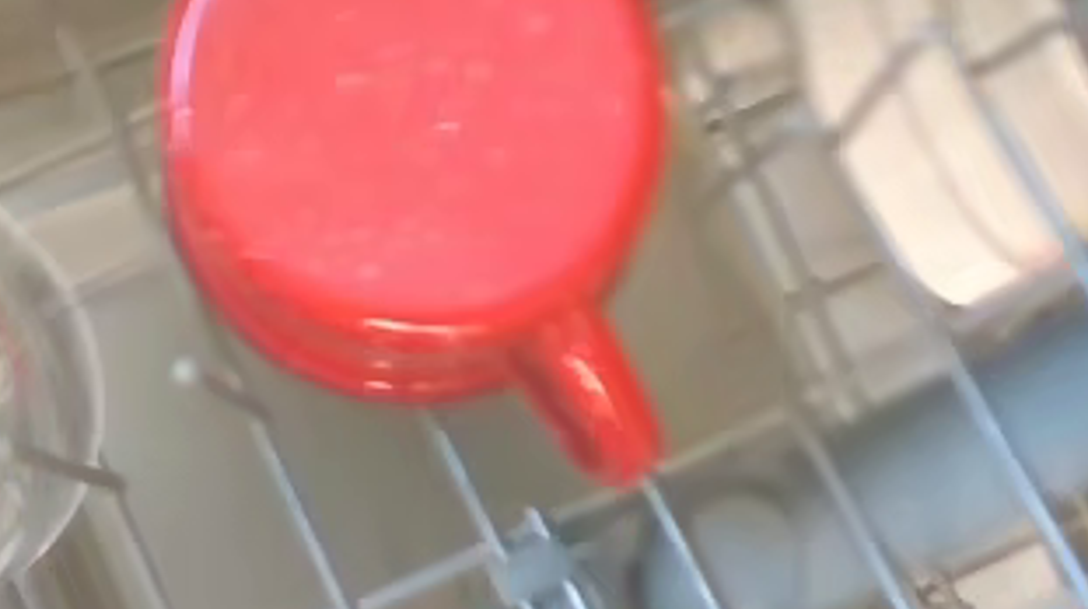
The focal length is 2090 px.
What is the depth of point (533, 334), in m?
0.332
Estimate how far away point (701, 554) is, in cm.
40.5
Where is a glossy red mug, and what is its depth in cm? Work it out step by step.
Position in the image: (414, 82)
Edge pixels: (167, 155), (664, 165)
Apparent span = sqrt((664 - 167)**2 + (165 - 155)**2) = 497 px
True span ~ 7.7 cm
Distance from the camera = focal length * true span / apparent span = 2090 * 7.7 / 497 = 32.4 cm
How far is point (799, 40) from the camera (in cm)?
66.4
